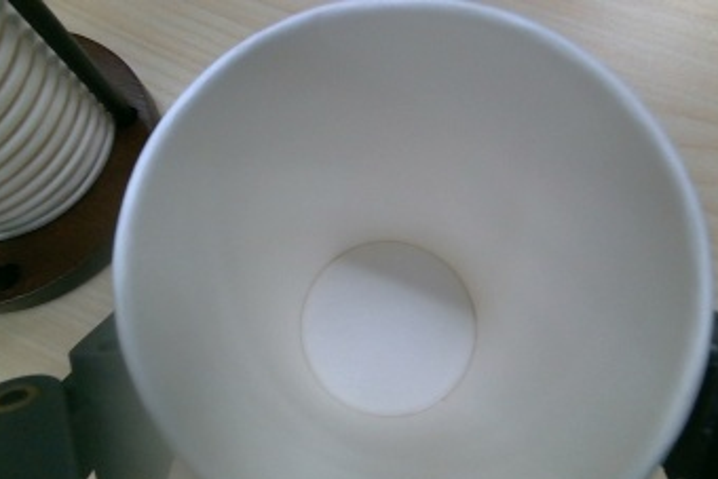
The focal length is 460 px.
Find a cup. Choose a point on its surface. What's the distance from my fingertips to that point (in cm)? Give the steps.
Where the fingertips would meet: pixel (390, 279), depth ≈ 11.2 cm
Cup: pixel (404, 243), depth ≈ 14.5 cm
Forward = object depth - fingertip depth = 14.5 - 11.2 = 3.3 cm
Right of the fingertips ≈ 0.7 cm
Down from the fingertips ≈ -0.9 cm
Straight-line distance = √(forward² + right² + down²) = √(3.3² + 0.7² + (-0.9)²) = 3.5 cm
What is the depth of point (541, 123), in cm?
8.3
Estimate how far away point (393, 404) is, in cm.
13.5
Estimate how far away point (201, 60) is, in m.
0.177
